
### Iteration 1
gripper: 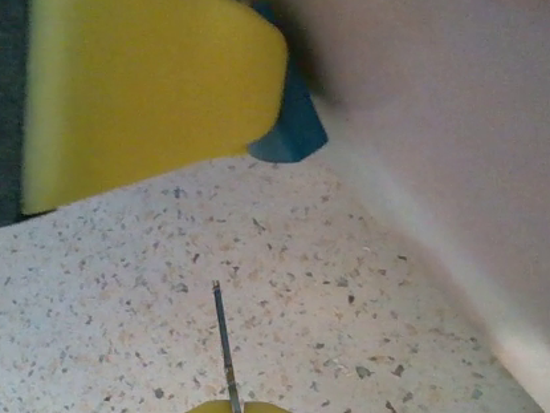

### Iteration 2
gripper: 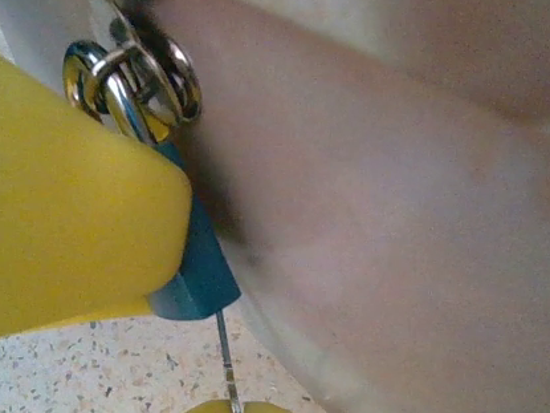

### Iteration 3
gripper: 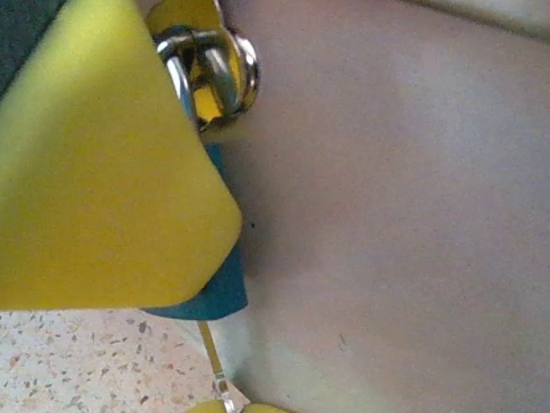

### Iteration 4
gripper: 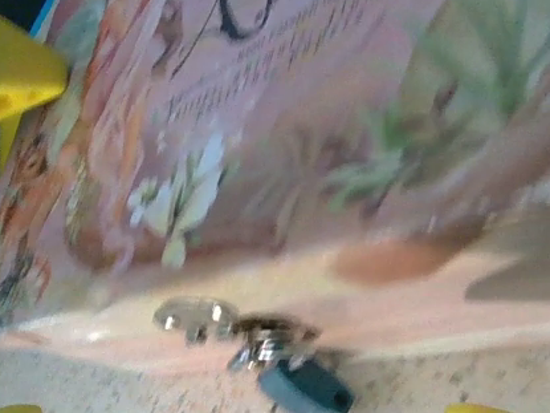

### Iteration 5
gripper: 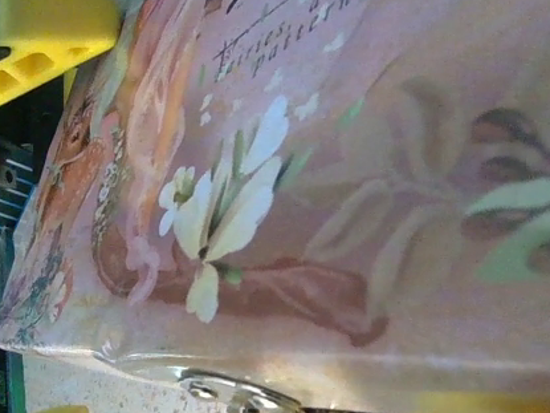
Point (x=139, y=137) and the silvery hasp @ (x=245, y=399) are 68 mm apart.
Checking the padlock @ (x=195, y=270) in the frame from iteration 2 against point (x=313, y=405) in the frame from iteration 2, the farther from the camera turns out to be point (x=313, y=405) in the frame from iteration 2.
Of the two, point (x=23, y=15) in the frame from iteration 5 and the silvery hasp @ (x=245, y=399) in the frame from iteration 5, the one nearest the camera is the silvery hasp @ (x=245, y=399) in the frame from iteration 5.
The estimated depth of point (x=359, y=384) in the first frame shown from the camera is 144 mm.
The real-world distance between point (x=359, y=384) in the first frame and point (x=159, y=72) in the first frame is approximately 111 mm.
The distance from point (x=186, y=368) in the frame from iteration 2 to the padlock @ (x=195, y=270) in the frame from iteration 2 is 114 mm.
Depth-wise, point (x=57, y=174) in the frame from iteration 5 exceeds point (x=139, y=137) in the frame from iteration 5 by 45 mm.
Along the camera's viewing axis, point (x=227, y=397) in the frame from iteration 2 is 158 mm out.
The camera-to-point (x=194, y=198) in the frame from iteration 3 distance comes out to 61 mm.
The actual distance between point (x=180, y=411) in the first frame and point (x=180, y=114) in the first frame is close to 128 mm.
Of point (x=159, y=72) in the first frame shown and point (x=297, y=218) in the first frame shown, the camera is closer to point (x=159, y=72) in the first frame shown.
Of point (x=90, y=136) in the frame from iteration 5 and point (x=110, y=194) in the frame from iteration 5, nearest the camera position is point (x=110, y=194) in the frame from iteration 5.
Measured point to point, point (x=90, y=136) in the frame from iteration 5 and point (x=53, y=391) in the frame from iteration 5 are 256 mm apart.
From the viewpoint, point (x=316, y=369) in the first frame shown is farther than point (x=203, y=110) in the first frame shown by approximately 82 mm.
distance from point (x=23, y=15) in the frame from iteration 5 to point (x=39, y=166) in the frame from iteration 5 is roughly 106 mm
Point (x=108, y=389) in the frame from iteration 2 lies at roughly 178 mm from the camera.
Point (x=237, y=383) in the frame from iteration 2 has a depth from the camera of 164 mm.
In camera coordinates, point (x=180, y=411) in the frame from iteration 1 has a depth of 165 mm.
